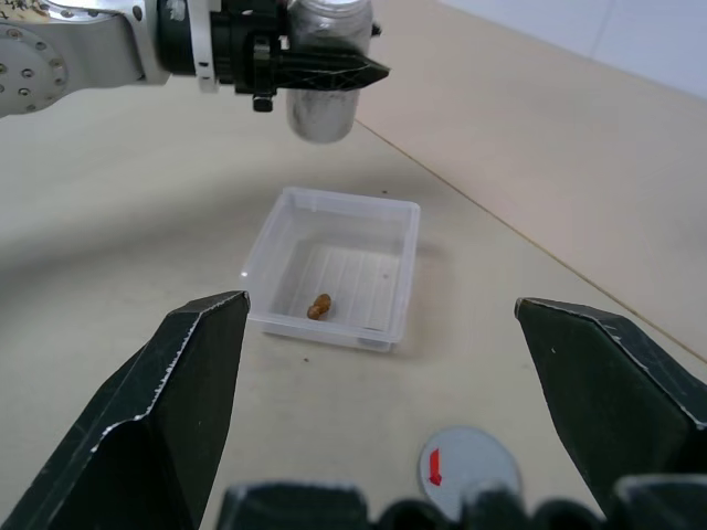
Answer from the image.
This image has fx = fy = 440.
[INFO] the box measured width: 10.4 centimetres
[INFO] the box camera range: 33.1 centimetres
